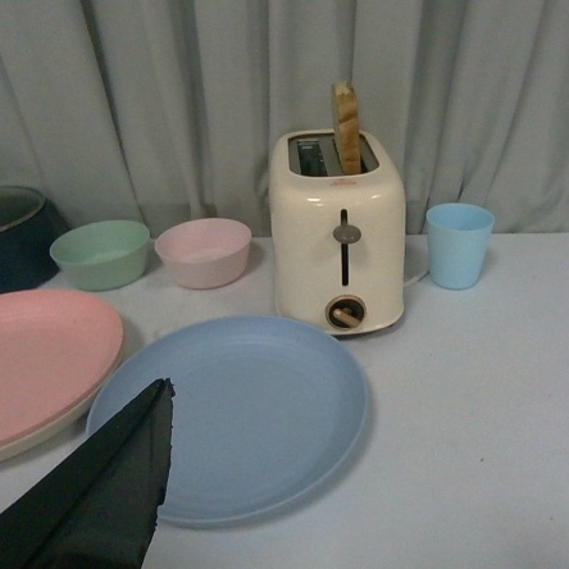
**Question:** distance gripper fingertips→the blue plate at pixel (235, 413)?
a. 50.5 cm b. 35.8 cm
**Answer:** b

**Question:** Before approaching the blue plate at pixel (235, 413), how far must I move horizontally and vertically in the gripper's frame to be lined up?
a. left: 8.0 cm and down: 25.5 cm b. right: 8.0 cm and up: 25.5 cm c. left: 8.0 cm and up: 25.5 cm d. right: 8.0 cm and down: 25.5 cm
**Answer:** a

